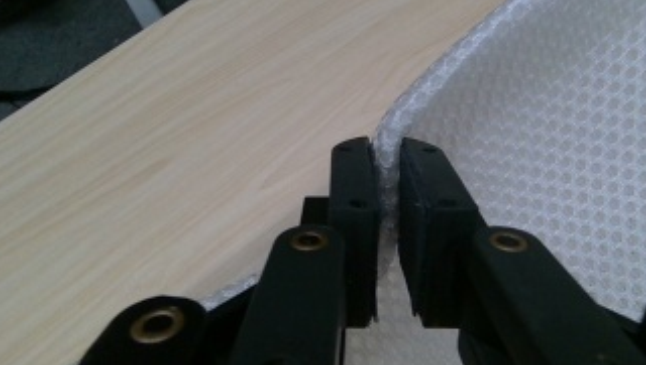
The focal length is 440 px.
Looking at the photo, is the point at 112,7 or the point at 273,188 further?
the point at 112,7

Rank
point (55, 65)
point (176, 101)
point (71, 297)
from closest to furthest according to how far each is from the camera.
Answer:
point (71, 297) < point (176, 101) < point (55, 65)

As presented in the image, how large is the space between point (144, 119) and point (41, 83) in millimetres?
1370

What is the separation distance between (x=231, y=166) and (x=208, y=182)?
1.5 cm

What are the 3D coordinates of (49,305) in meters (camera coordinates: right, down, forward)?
(-0.146, 0.066, 0.245)

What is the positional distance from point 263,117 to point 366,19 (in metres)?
0.095

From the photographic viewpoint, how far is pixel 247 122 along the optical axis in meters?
0.270

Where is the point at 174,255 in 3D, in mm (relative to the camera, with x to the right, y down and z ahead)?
(-79, 39, 242)

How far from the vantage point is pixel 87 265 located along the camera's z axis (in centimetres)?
25.1

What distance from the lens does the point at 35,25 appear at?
5.025 feet

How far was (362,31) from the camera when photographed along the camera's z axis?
0.281 m

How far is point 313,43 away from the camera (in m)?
0.285

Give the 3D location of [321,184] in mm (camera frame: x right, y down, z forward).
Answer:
(0, 1, 240)

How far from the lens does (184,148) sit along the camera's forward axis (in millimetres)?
271

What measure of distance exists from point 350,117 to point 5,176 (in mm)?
224

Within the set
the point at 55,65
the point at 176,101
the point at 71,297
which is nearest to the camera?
the point at 71,297

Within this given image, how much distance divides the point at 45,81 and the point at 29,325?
1407 millimetres

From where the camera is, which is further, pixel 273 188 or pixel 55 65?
pixel 55 65

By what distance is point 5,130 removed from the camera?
1.020 feet

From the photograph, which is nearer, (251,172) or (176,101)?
(251,172)

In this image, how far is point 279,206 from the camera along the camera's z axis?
0.240m

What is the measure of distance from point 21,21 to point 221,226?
1.731 metres

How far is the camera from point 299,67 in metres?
0.279
